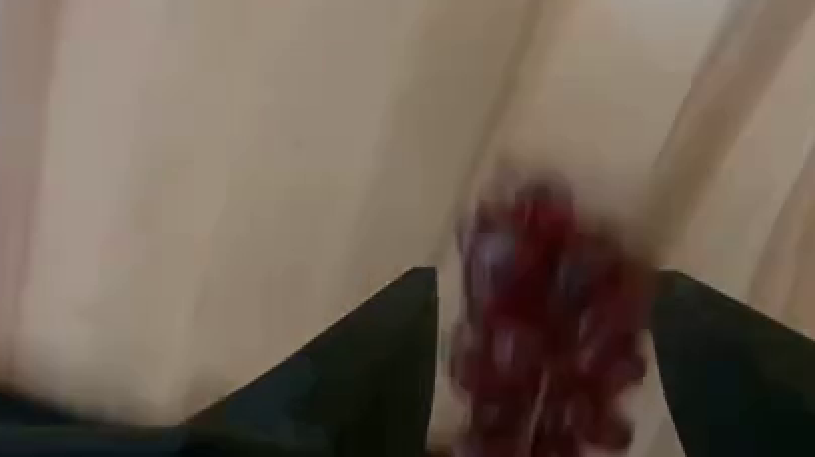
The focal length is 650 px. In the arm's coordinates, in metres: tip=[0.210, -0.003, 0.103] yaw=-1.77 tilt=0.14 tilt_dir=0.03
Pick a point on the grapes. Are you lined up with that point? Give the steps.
Grapes: at (541, 347)
Going straight down, the gripper lands at: (531, 175)
Offset right in the picture ≈ 0.002 m
Offset up in the picture ≈ -0.042 m
Picture right, in the arm's axes = (cos(yaw), sin(yaw)) = (cos(-1.77), sin(-1.77)) = (-0.198, -0.980)
Picture up, in the arm's axes = (-sin(yaw), cos(yaw)) = (0.980, -0.198)
Move = offset right · picture right + offset up · picture up = 0.002 · (-0.198, -0.980) + (-0.042) · (0.980, -0.198) = (-0.042, 0.006) m
New position = tip + move = (0.210, -0.003) + (-0.042, 0.006) = (0.168, 0.003) m
Length of the move = √((-0.042)² + 0.006²) = 0.042 m
Lined up (within 0.02 m)? 0.042 ≥ 0.02, so no
